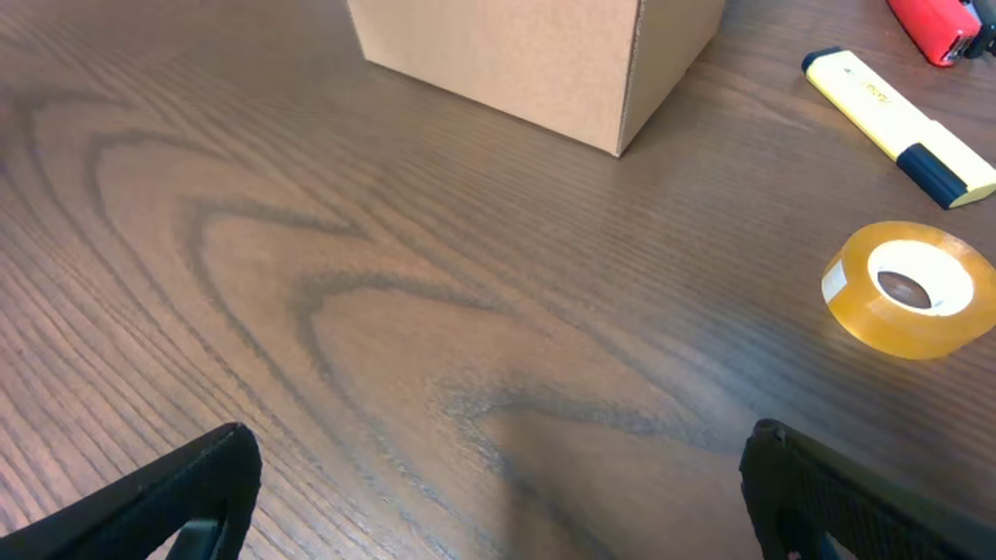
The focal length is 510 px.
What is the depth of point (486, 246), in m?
0.247
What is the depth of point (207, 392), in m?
0.218
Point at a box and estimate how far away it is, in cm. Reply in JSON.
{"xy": [576, 63], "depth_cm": 24.1}
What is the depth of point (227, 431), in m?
0.088
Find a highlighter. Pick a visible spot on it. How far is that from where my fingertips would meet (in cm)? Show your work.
Where the fingertips would meet: pixel (492, 463), depth ≈ 9.5 cm
Highlighter: pixel (945, 168), depth ≈ 23.1 cm
Ahead = object depth - fingertip depth = 23.1 - 9.5 = 13.6 cm
Right of the fingertips ≈ 20.9 cm
Down from the fingertips ≈ -8.5 cm
Total distance = √(ahead² + right² + down²) = √(13.6² + 20.9² + (-8.5)²) = 26.3 cm
